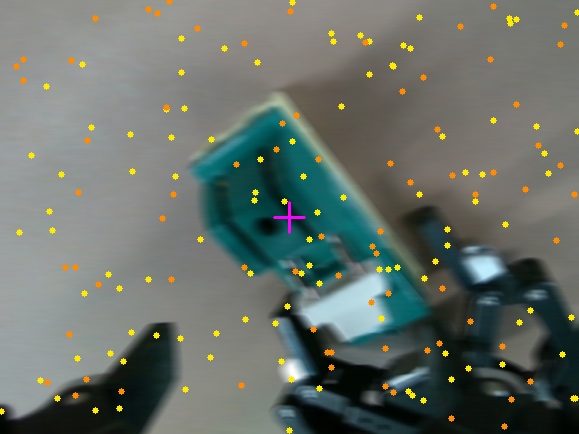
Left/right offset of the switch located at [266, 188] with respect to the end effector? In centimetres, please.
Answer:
1.1 centimetres to the left
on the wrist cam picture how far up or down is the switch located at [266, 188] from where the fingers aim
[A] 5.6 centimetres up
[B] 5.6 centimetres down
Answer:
A
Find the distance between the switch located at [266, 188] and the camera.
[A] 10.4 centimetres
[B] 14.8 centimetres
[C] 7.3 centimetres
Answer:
B
